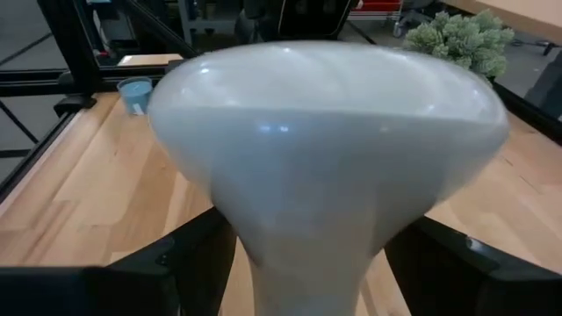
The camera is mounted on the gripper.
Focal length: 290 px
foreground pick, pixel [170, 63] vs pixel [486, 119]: pixel [486, 119]
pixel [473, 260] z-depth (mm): 63
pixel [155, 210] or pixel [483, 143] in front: pixel [483, 143]
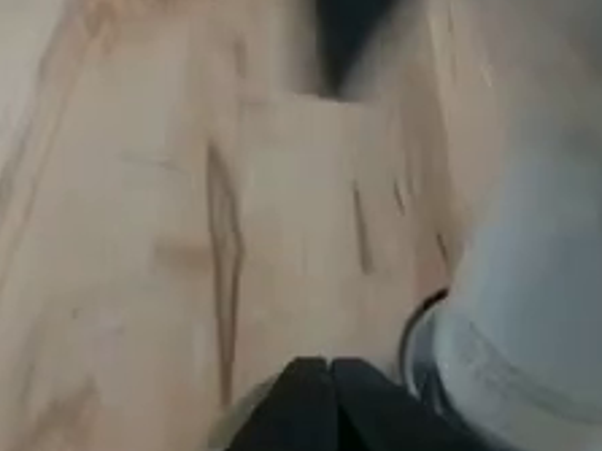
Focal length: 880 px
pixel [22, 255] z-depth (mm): 226
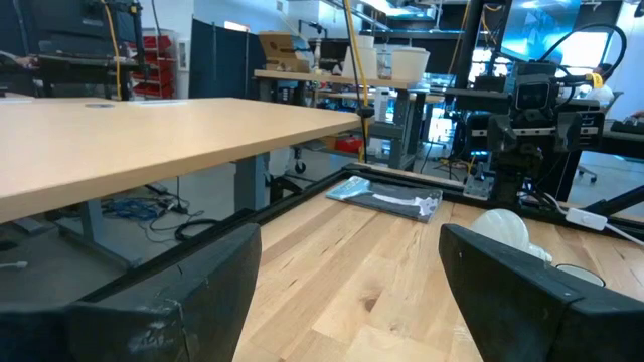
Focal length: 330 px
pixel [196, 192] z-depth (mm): 2491
